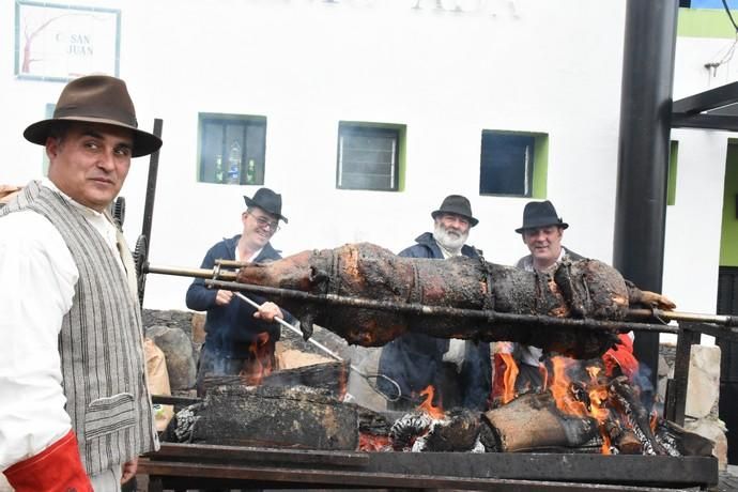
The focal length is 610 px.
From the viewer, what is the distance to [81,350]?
1985 mm

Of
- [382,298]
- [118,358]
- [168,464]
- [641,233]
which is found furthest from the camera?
[641,233]

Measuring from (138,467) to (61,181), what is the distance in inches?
51.7

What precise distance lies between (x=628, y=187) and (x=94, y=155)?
5109 millimetres

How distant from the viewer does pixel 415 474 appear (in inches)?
115

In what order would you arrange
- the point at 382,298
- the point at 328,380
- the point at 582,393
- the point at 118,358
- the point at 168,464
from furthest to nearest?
the point at 328,380, the point at 582,393, the point at 382,298, the point at 168,464, the point at 118,358

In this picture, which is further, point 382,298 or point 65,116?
point 382,298

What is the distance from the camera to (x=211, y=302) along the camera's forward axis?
4.71 metres

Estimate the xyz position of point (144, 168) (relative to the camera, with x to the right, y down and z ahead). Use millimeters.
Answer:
(-2243, -776, 6098)

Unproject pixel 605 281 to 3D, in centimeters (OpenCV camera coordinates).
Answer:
(134, 20, 344)

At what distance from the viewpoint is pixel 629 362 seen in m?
4.74

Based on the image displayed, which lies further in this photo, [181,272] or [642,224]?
[642,224]

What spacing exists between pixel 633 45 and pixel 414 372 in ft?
12.5

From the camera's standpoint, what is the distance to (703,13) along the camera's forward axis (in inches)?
256

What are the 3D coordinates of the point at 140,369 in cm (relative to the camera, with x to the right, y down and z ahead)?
(-86, 46, 229)

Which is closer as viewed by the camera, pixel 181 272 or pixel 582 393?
pixel 181 272

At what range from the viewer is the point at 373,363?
6156 mm

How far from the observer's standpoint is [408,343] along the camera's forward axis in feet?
16.4

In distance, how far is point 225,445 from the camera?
290 centimetres

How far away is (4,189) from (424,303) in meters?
2.31

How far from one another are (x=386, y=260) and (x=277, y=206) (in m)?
2.06

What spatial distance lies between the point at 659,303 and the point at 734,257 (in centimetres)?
501

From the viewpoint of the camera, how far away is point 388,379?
4988mm
